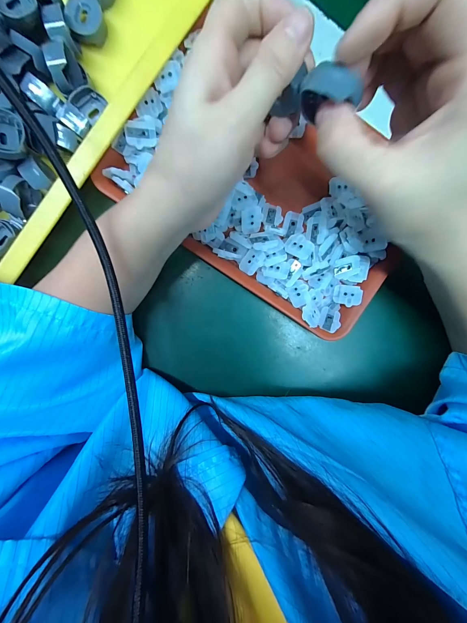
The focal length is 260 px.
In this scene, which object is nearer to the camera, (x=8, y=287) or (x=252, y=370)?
(x=8, y=287)

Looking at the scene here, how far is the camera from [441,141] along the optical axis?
0.359 feet

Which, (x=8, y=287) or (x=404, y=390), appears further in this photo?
(x=404, y=390)

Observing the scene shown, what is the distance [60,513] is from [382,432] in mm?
202

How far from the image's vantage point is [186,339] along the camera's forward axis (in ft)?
0.78

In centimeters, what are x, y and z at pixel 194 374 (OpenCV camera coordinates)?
(-3.5, 5.6, 23.6)

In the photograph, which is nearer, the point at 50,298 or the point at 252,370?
the point at 50,298

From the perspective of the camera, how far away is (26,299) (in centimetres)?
15.7

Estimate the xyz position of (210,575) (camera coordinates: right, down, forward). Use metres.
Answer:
(-0.013, 0.140, 0.141)

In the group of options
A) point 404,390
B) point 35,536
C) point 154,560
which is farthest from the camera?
point 404,390

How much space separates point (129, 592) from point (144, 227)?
0.564 feet

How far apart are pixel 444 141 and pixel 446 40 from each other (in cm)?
3.3

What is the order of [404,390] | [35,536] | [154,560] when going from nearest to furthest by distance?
[35,536]
[154,560]
[404,390]

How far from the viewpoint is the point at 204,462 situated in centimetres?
16.6

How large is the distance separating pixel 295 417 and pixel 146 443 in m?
0.11

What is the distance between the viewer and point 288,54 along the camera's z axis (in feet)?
0.38

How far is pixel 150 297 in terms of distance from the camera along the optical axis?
22.5 centimetres

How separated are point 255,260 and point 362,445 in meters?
0.15

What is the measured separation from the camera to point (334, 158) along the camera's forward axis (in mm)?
123

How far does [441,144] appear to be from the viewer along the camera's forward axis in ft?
0.36

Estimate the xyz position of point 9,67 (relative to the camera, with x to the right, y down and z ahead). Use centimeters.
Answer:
(-15.5, -16.9, 17.9)

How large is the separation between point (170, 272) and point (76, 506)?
0.16m

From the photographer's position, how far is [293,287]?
215mm
